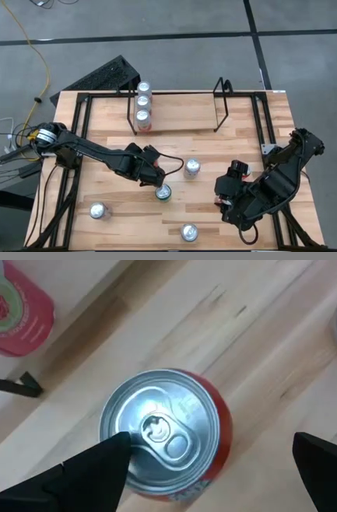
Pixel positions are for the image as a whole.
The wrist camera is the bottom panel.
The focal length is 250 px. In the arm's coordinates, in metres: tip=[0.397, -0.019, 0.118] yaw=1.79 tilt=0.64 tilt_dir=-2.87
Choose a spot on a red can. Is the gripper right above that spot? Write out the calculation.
Red can: pixel (159, 424)
Going straight down, the gripper lands at: (212, 444)
Gap right in the picture ≈ -0.023 m
Gap up in the picture ≈ 0.008 m
Picture right, in the arm's axes = (cos(yaw), sin(yaw)) = (cos(1.79), sin(1.79)) = (-0.217, 0.976)
Picture up, in the arm's axes = (-sin(yaw), cos(yaw)) = (-0.976, -0.217)
Move = gap right * picture right + gap up * picture up = -0.023 * (-0.217, 0.976) + 0.008 * (-0.976, -0.217) = (-0.003, -0.024) m
Goal = tip + move = (0.397, -0.019) + (-0.003, -0.024) = (0.394, -0.043) m
Length of the move = sqrt((-0.003)^2 + (-0.024)^2) = 0.024 m
Lined up (within 0.02 m)? 0.024 >= 0.02, so no
